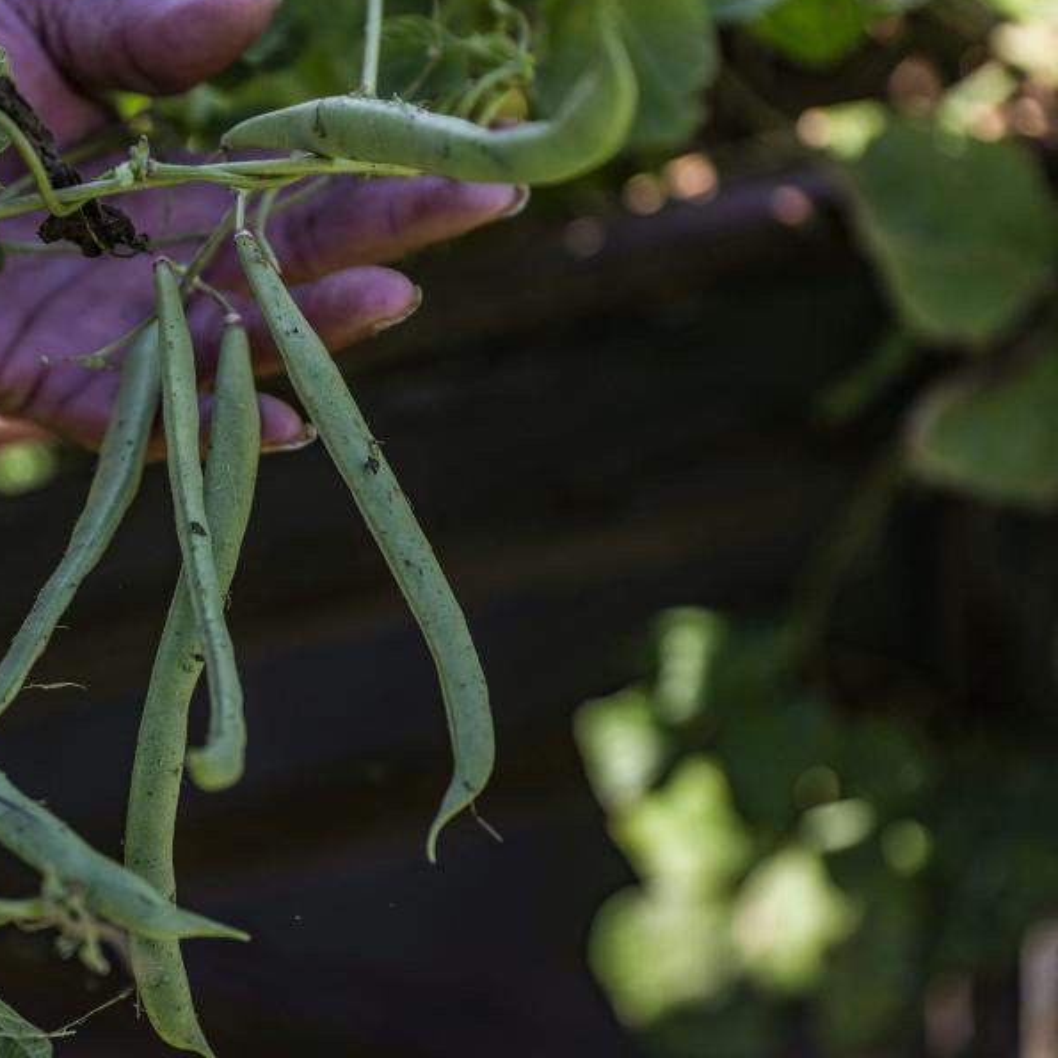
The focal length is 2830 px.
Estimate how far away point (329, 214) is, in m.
0.75
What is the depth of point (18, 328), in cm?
73.7
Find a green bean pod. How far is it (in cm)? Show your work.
Location: (384, 530)
Edge pixels: (251, 237), (486, 781)
Apparent size = sqrt((486 - 251)**2 + (781 - 237)**2) = 593 px
Real size ~ 11.5 cm
Depth = focal length * real size / apparent size = 2830 * 11.5 / 593 = 54.9 cm
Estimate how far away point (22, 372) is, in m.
0.73
